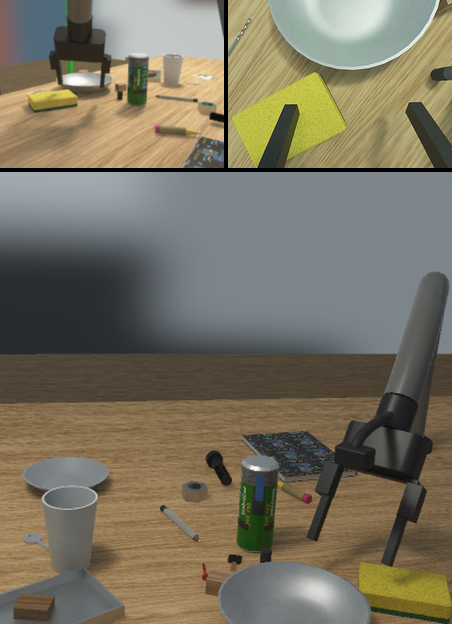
- How far away does the sponge at <310, 122> sit from the point where this was shot in centimetres?
- 15.3 centimeters
- What's the distance from my viewpoint to pixel <259, 48> in centimetres?
- 18.6 centimeters
- Guess how far the cap at <441, 73> is from the lens. Measure in centimetres.
- 15.1 centimeters
- Next, the distance between the sponge at <310, 122> and the cap at <441, 73>. Measure in centimetres.
- 15.3 centimeters
